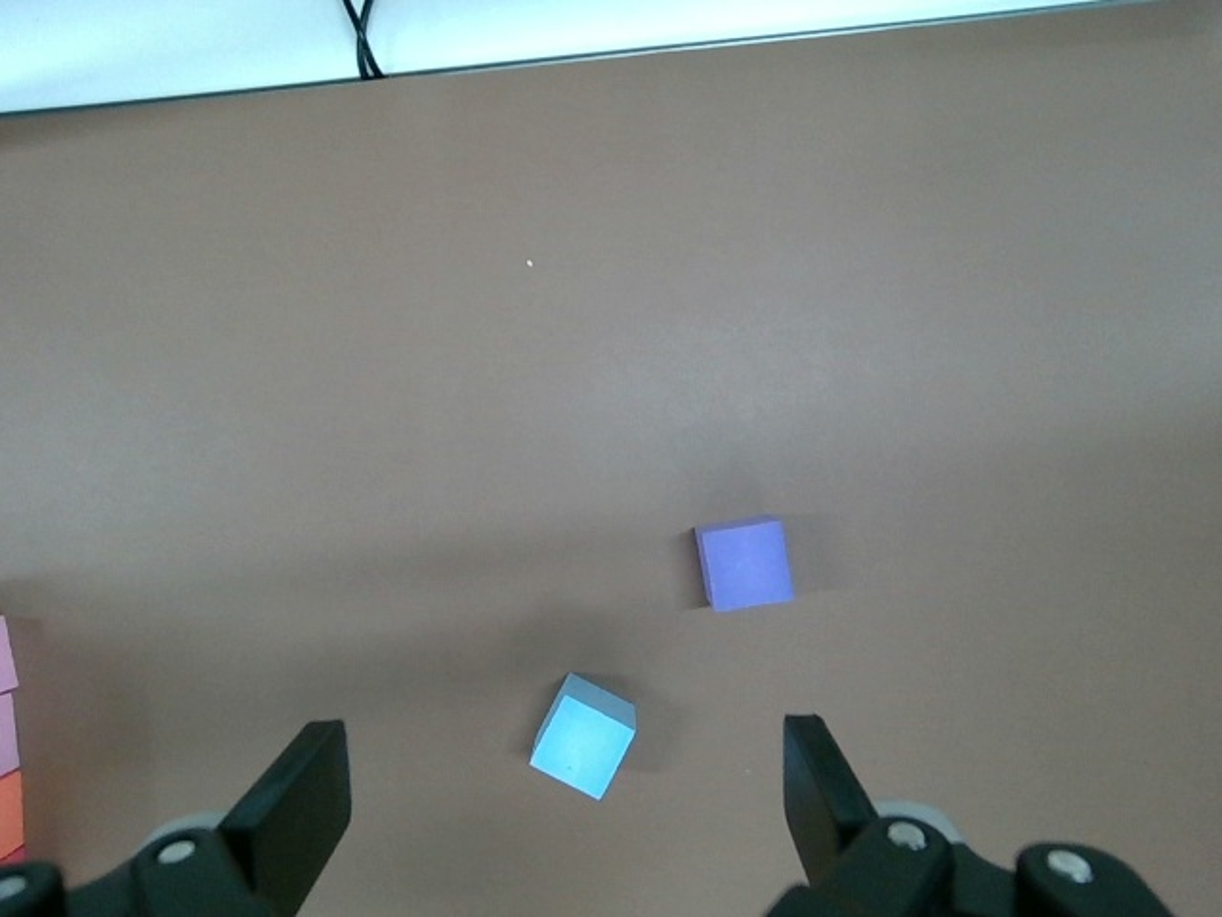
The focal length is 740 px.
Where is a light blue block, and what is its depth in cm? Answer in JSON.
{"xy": [587, 730], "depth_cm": 54.8}
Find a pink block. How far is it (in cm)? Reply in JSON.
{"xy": [6, 648], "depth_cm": 60.5}
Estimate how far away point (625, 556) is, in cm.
60.5
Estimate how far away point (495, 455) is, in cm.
60.4
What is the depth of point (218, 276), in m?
0.605
